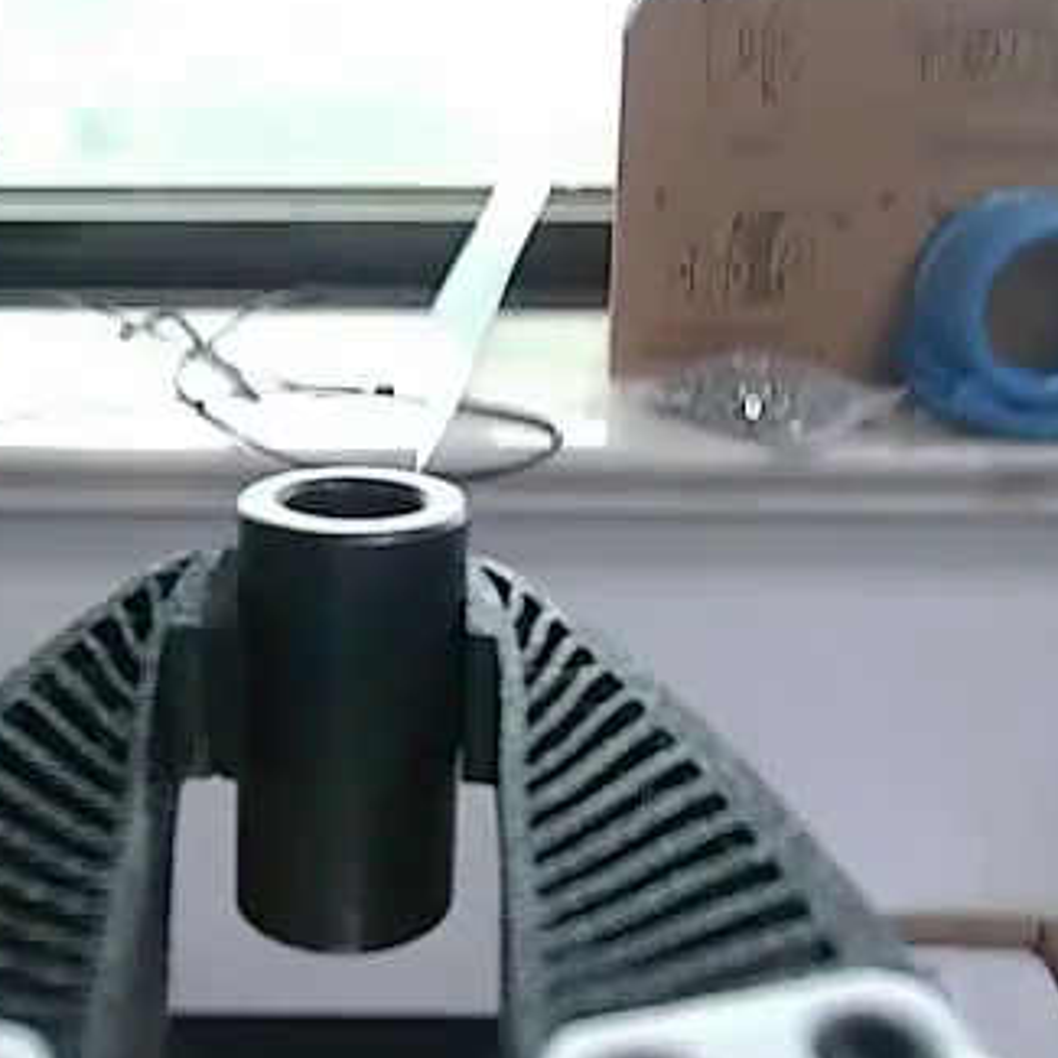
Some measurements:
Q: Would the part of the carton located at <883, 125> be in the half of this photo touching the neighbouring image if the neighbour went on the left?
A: no
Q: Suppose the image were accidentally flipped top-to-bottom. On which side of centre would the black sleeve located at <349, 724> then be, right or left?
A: left
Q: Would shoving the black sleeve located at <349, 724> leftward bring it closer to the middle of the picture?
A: no
